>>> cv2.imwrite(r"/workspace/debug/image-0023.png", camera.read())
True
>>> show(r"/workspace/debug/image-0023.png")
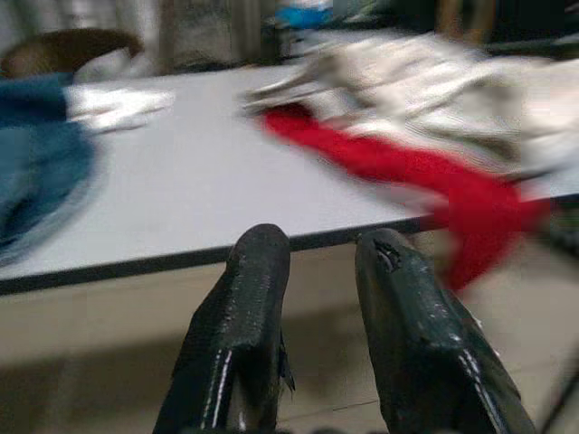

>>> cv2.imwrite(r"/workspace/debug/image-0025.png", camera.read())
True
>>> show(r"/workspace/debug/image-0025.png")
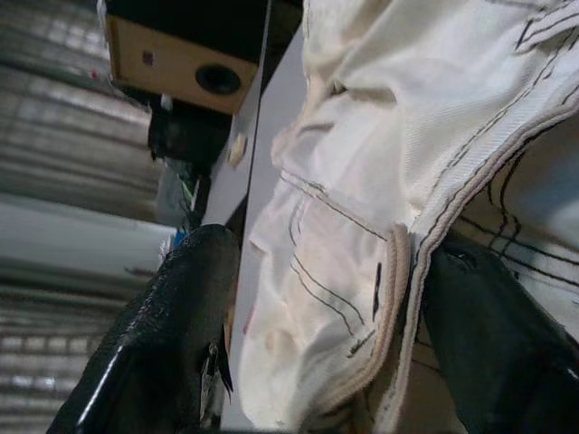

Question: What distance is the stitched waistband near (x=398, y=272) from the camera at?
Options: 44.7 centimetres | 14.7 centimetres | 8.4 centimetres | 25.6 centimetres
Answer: 8.4 centimetres

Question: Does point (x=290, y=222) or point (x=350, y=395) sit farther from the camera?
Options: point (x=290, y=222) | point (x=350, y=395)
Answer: point (x=290, y=222)

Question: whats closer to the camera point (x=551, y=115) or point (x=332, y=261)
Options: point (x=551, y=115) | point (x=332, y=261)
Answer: point (x=551, y=115)

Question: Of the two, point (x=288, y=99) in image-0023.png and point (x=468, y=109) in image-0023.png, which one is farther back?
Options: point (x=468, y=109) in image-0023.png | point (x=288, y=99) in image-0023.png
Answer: point (x=288, y=99) in image-0023.png

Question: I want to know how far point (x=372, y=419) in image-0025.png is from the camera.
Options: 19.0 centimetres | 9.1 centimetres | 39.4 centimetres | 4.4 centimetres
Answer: 9.1 centimetres

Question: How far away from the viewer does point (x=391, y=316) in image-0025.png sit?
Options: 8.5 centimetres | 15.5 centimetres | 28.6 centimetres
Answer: 8.5 centimetres

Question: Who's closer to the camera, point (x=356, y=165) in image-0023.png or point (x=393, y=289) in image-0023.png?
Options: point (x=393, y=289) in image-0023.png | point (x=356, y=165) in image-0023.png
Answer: point (x=393, y=289) in image-0023.png

